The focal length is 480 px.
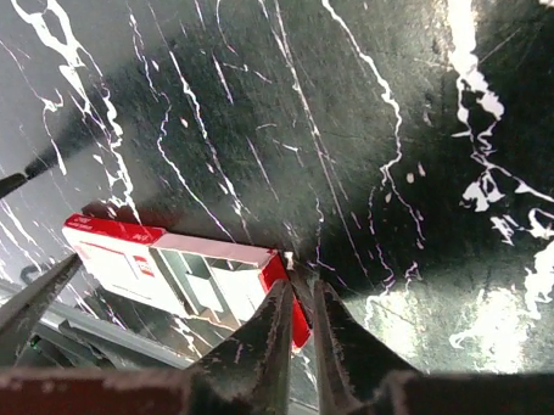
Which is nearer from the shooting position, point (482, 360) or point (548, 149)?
point (548, 149)

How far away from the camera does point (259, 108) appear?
0.119 metres

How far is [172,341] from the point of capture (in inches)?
10.49

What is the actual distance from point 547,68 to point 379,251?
2.42 inches

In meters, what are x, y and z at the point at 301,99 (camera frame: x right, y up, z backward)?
(0.006, 0.025, -0.110)

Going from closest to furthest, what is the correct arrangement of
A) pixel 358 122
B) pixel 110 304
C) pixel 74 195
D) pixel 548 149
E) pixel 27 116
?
pixel 548 149
pixel 358 122
pixel 27 116
pixel 74 195
pixel 110 304

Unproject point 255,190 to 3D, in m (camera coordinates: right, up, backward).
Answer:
(-0.006, 0.005, -0.140)

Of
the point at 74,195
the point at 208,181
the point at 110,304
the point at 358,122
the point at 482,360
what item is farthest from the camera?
the point at 110,304

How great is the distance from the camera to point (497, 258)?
10.2 cm

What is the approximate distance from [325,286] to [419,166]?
50mm

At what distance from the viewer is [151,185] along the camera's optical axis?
17.5 cm

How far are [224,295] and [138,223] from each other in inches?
2.22

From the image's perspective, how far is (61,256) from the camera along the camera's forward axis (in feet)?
0.953

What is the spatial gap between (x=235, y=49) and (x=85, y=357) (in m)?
0.347

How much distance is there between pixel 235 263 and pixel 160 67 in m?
0.062

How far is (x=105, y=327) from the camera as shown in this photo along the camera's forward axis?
1.095ft

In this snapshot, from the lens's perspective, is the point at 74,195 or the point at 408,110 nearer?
the point at 408,110

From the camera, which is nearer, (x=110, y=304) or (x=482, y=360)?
(x=482, y=360)

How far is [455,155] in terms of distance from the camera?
0.094 metres

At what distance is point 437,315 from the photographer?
0.408 feet

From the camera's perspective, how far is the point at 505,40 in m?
0.076

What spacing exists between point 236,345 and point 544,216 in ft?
0.214

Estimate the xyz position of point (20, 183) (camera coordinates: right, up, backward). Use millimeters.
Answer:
(-122, 11, -236)
